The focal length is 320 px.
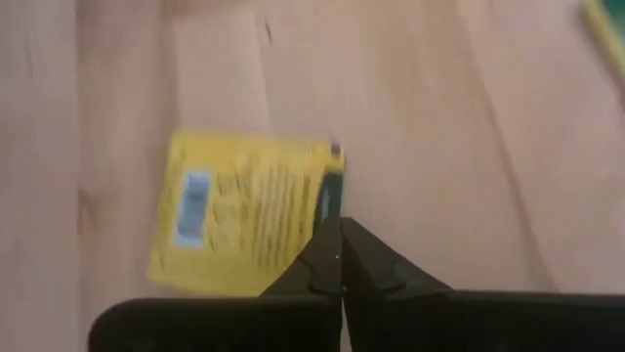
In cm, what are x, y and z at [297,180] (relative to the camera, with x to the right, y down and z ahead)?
(-0.5, 0.1, 13.0)

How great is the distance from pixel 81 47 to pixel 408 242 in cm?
18.1

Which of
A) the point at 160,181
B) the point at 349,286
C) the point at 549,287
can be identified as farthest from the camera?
the point at 160,181

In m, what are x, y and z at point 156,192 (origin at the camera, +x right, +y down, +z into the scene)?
(-0.067, 0.006, 0.137)

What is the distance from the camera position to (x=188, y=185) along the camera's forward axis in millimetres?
132

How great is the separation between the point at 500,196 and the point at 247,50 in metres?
0.126

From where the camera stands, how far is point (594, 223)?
0.118m

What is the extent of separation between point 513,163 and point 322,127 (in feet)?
0.255

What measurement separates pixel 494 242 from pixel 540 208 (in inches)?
0.88

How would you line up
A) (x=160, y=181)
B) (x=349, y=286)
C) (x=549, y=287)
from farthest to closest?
(x=160, y=181)
(x=549, y=287)
(x=349, y=286)

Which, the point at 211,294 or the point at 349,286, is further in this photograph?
the point at 211,294

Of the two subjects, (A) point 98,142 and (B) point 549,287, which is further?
(A) point 98,142

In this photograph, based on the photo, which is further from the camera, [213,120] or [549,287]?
[213,120]

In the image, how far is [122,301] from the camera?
0.128m

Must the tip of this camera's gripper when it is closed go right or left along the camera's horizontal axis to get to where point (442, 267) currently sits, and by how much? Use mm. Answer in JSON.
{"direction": "right", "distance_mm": 39}

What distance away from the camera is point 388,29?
0.469 feet

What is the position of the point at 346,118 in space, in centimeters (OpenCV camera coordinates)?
(1.5, -2.5, 13.6)

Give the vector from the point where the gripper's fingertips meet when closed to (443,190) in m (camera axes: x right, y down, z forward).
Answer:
(0.042, -0.014, 0.016)

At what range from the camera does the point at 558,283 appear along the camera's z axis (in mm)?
114

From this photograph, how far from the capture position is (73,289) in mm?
131

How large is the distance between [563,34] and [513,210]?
0.081 metres

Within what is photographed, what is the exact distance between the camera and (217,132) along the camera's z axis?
140mm

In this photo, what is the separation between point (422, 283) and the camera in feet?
0.207

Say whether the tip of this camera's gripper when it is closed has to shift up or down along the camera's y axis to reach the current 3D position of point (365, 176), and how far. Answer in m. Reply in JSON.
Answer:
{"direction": "up", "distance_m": 0.019}

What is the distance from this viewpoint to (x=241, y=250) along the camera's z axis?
0.413 feet

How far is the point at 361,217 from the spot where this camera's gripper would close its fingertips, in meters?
0.020

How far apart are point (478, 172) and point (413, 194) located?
0.027 meters
